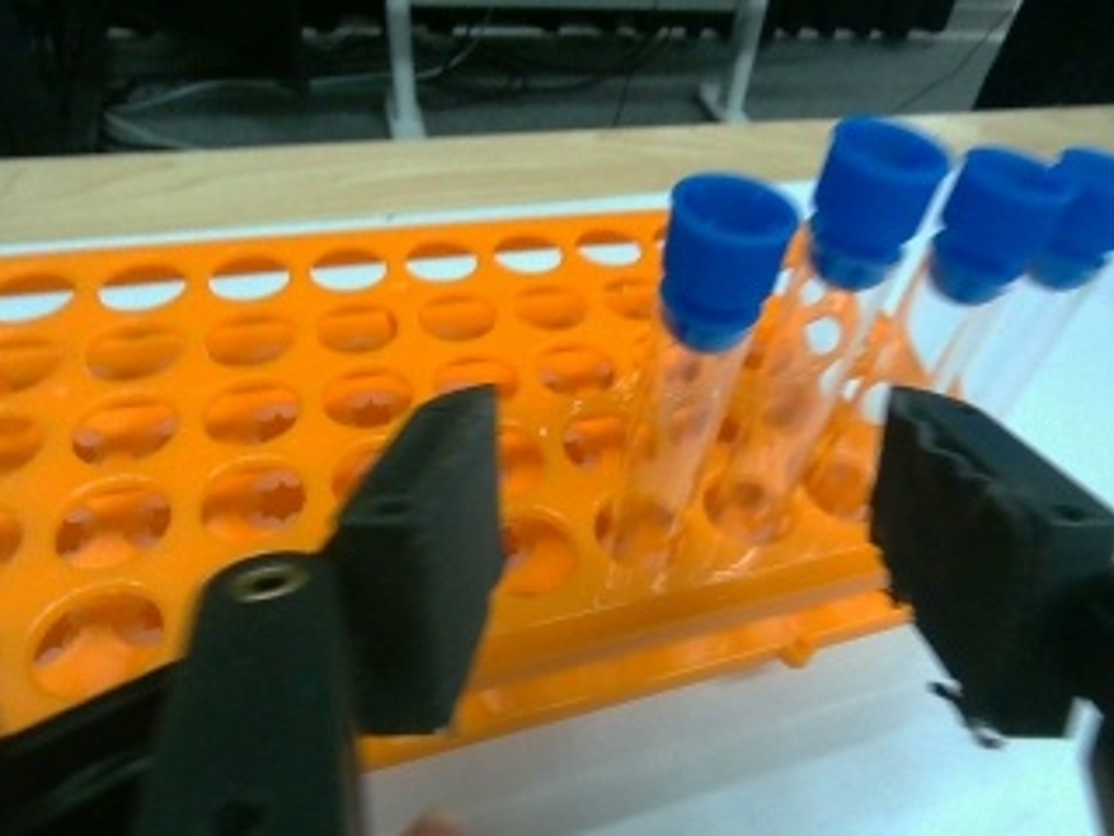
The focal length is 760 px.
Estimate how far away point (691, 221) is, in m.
0.091
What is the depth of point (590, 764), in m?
0.159
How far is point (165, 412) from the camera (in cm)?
15.1
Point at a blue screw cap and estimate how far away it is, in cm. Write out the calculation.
Position in the image: (1011, 196)
Edges: (949, 206), (1039, 252)
Apparent span = √((1039 − 949)² + (252 − 206)²) = 101 px
Actual span ≈ 1.5 cm
Depth = focal length × actual span ÷ apparent span = 760 × 1.5 ÷ 101 = 11.3 cm
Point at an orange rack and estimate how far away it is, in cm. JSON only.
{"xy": [151, 398], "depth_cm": 15.1}
